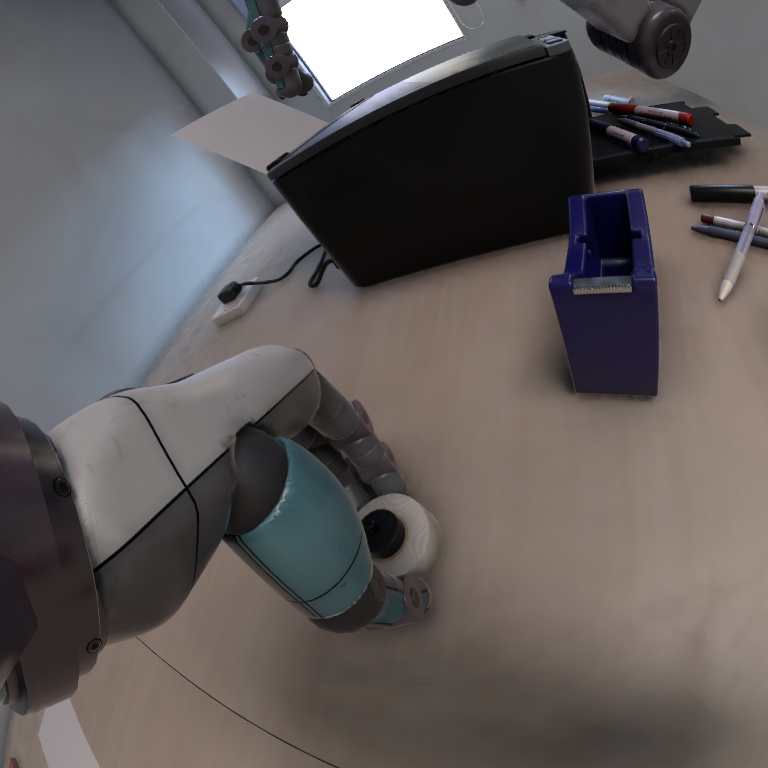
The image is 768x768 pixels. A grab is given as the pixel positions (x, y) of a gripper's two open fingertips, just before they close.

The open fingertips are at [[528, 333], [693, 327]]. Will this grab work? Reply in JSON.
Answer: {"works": true}

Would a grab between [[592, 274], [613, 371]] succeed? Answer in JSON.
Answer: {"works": true}

